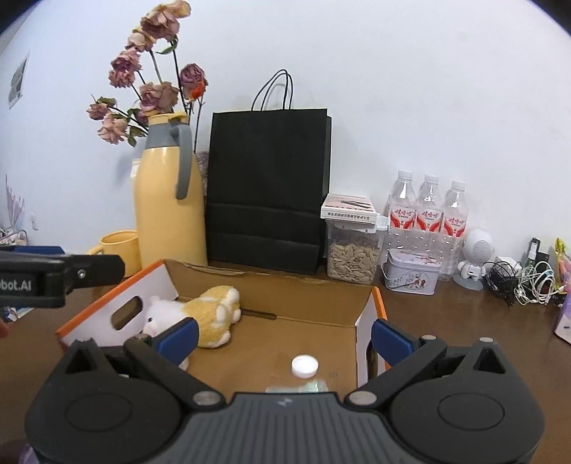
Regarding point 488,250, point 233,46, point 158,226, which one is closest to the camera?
point 158,226

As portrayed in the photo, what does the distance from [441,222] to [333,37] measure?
19.26 inches

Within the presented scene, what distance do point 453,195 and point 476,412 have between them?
0.57m

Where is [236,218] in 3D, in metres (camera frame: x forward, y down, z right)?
(0.547, -0.081, -0.104)

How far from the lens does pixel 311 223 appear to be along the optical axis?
0.50 metres

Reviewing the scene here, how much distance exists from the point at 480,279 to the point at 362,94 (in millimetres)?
511

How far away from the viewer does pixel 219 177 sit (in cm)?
53.2

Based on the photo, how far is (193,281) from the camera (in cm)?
39.4

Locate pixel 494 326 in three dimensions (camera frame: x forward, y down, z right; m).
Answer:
(0.358, 0.124, 0.375)

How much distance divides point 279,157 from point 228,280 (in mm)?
258

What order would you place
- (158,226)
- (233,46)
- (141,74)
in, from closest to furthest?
(158,226), (233,46), (141,74)

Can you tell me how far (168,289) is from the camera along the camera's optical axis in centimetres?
39.4

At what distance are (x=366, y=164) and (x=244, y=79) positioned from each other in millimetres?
363

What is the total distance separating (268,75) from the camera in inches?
20.58

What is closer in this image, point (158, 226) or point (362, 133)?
point (158, 226)

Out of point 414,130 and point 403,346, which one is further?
point 414,130

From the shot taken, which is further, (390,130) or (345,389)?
(390,130)

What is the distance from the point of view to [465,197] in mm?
501

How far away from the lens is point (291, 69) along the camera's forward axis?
19.88 inches

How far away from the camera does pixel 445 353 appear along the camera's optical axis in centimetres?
7.7

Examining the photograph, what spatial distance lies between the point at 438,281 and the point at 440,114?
379 millimetres

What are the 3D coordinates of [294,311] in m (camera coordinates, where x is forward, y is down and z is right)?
(0.377, 0.078, 0.012)

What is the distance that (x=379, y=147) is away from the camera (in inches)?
20.60
